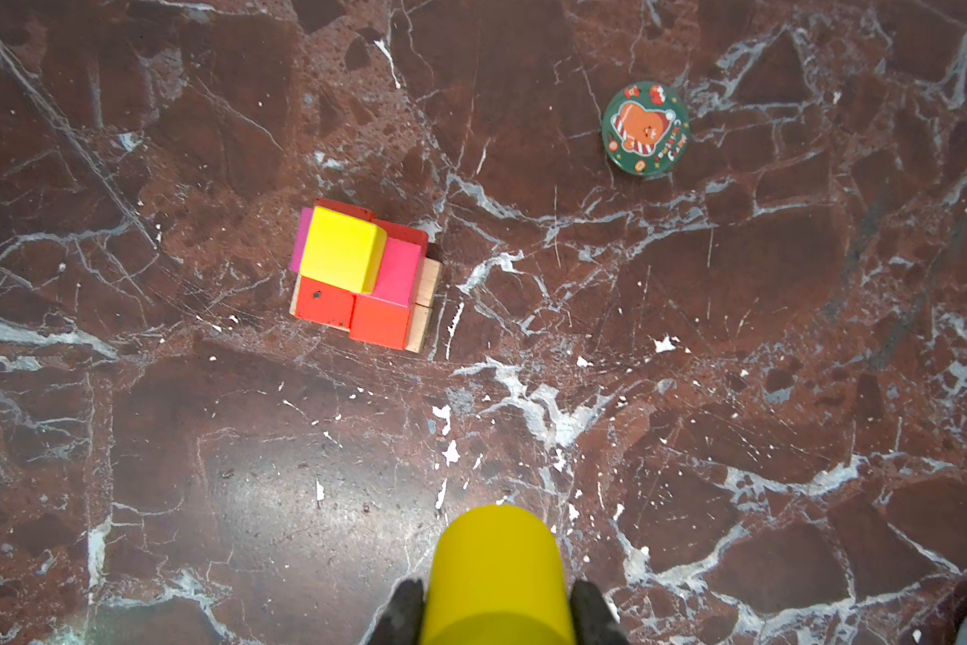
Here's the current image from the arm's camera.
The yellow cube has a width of 1.3 inches.
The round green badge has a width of 1.9 inches.
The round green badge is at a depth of 10.0 inches.
